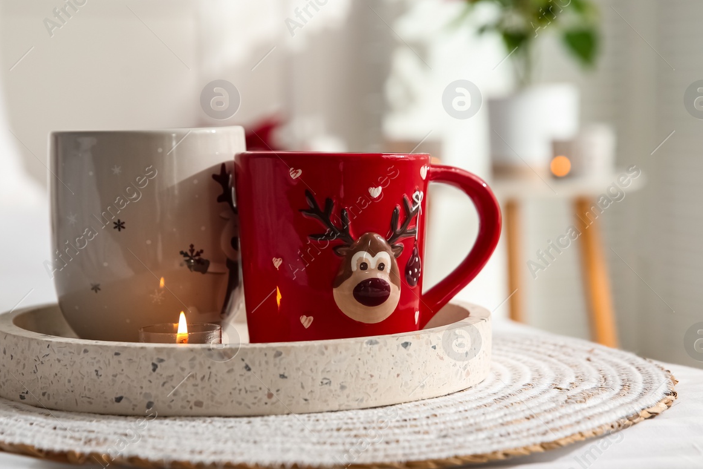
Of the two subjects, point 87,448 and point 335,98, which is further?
point 335,98

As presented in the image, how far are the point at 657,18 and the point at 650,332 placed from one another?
104 centimetres

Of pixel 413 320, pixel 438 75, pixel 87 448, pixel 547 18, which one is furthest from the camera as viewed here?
pixel 438 75

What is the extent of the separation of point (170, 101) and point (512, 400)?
1.94 meters

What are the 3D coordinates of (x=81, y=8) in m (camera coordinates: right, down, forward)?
(-0.72, -0.60, 2.12)

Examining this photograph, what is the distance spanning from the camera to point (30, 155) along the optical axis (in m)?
2.14

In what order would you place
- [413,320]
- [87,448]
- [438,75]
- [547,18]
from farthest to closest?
[438,75], [547,18], [413,320], [87,448]

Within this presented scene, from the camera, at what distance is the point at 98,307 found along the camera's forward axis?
1.79 feet

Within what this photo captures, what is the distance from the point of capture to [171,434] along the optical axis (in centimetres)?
40

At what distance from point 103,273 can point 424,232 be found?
0.72ft

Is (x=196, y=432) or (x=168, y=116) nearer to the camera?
(x=196, y=432)

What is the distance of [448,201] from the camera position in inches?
95.8

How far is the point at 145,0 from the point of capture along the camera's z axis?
2.20m

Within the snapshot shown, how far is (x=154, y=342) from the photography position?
1.66 ft

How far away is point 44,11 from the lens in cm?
209

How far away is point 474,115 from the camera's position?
7.99ft

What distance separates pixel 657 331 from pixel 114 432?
102 inches

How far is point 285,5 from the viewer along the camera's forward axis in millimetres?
2350

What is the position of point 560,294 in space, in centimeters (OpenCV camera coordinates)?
(69, 20, 266)

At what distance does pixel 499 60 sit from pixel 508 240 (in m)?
0.62

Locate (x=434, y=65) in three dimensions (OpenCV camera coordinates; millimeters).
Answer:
(251, -509, 2411)

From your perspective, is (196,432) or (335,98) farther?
(335,98)

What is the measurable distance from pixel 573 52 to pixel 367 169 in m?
1.80
